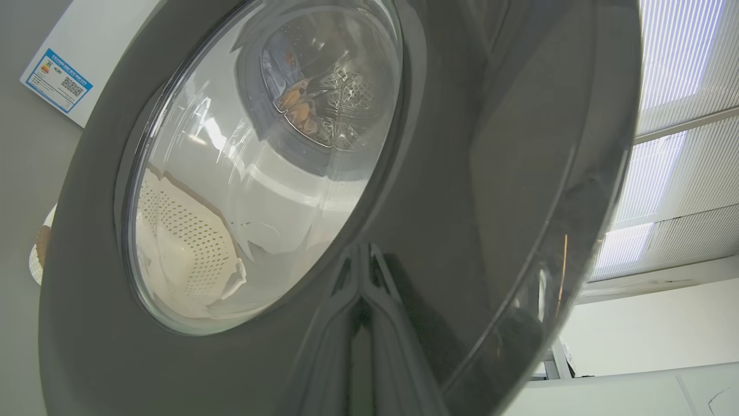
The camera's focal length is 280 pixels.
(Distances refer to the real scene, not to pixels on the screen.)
Operator: distance from the spot at (x=119, y=19) to the spot at (x=627, y=225)?
Robot: 7.4 feet
Operator: Find the distance between the spot at (x=589, y=344) and the spot at (x=672, y=316).
Robot: 1.7 feet
Operator: In terms of distance from the camera, by what margin does the spot at (x=619, y=342) exceed the spot at (x=119, y=19)?
Robot: 4.3 feet
Operator: What's the spatial distance between the spot at (x=643, y=251) and the spot at (x=605, y=352)?
Robot: 2.3 feet
Operator: What's the range from the camera to the spot at (x=672, y=316)?
Robot: 5.2 feet
Operator: How far does the spot at (x=643, y=251) lie from the point of view of this shot?
Robot: 5.6 feet
